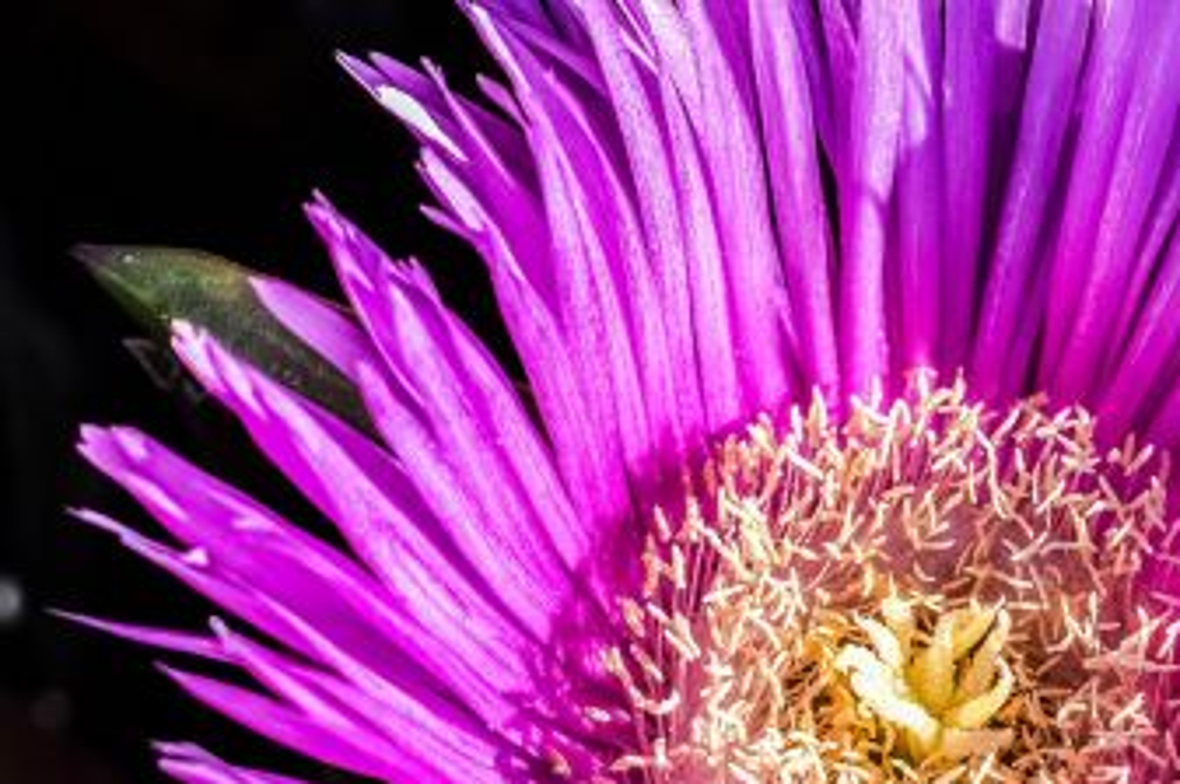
Question: From the camera, how far is the thick green leaf @ (218, 313)? In cm, please. Leave out the unit.
Answer: 20.0

